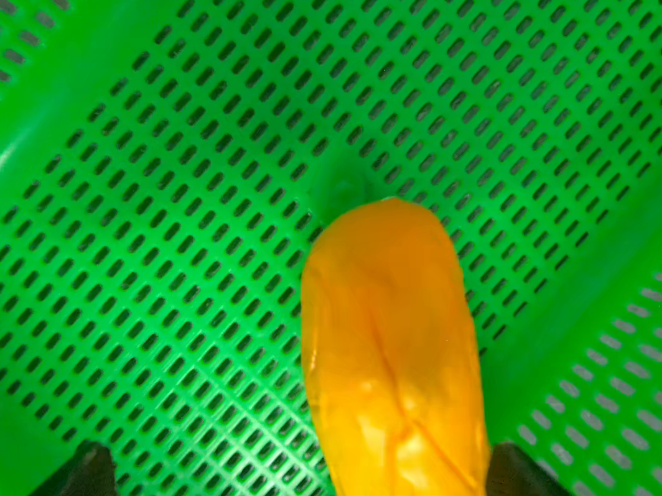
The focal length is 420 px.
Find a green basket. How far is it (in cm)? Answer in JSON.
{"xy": [83, 71], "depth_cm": 14.5}
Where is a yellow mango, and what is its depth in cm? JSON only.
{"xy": [389, 355], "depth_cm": 11.0}
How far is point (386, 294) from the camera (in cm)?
11.4
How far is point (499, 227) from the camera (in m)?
0.163
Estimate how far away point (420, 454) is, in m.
0.107
